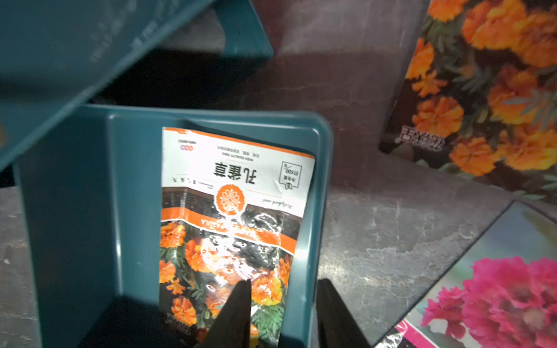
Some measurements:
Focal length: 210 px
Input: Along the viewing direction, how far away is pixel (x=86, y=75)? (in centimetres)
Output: 8.9 centimetres or so.
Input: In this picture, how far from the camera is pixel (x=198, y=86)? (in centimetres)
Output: Approximately 16.6 centimetres.
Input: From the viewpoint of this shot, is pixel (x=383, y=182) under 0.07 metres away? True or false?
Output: false
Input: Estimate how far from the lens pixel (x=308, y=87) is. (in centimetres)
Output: Somewhere near 15.1 centimetres.
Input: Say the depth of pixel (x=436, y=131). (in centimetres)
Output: It's 13.6 centimetres away.
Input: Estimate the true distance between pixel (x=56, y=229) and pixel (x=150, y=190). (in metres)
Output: 0.062 metres
